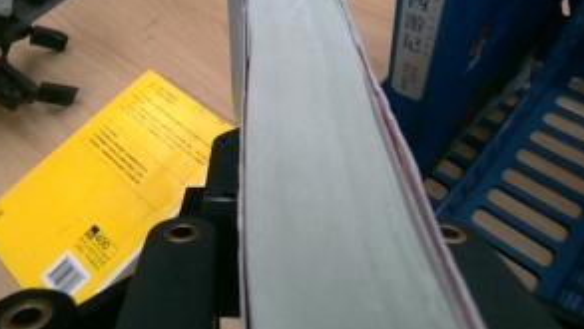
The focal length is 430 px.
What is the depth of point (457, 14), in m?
0.21
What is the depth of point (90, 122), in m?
0.43
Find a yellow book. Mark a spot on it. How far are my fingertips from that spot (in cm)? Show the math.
Where the fingertips would meet: at (284, 160), depth ~ 11.2 cm
Yellow book: at (64, 228), depth ~ 37.1 cm
Ahead = object depth - fingertip depth = 37.1 - 11.2 = 25.9 cm
Right of the fingertips ~ -16.8 cm
Down from the fingertips ~ 7.3 cm
Straight-line distance = sqrt(ahead**2 + right**2 + down**2) = sqrt(25.9**2 + (-16.8)**2 + 7.3**2) = 31.7 cm
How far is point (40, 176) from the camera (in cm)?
40.4
